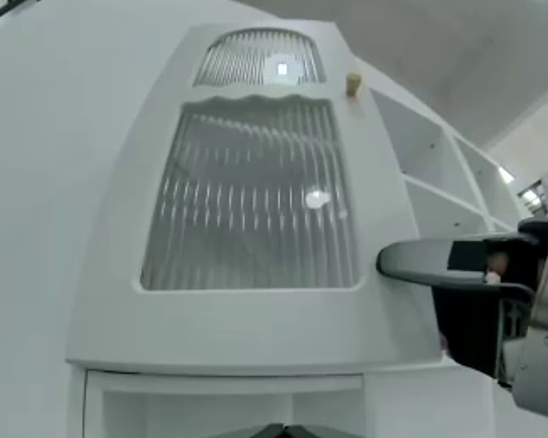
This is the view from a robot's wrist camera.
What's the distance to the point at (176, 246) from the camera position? 200 mm
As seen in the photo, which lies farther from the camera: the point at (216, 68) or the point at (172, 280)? the point at (216, 68)
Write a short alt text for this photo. A gripper reaches in beside a white cabinet door with ribbed glass panels, next to white shelving.
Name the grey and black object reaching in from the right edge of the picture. A gripper
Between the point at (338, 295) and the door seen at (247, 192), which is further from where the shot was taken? the door seen at (247, 192)
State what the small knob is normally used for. It is gripped to pull the cabinet door open or push it closed.
